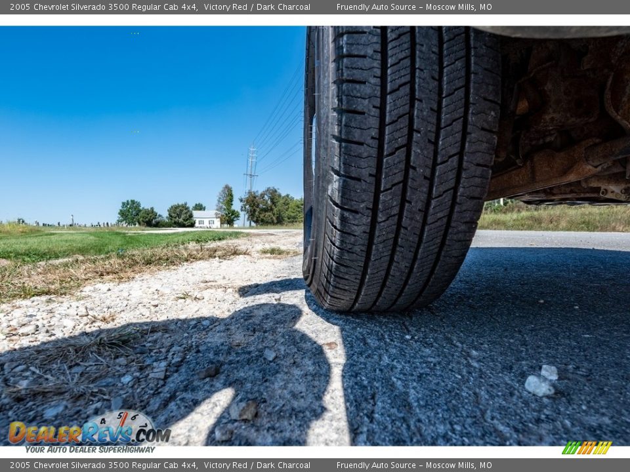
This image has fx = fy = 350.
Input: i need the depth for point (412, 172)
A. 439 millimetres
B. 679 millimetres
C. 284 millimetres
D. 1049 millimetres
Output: A
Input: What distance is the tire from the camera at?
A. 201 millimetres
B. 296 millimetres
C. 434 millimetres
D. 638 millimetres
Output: C
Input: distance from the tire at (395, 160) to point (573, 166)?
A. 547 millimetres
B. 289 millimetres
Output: B
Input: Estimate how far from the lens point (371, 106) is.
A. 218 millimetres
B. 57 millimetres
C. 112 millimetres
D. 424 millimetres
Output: D
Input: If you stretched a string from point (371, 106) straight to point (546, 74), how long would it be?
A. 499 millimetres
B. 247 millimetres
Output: B
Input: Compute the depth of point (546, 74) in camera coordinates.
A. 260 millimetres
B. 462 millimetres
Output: B
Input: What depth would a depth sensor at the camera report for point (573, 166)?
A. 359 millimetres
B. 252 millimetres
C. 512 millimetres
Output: C
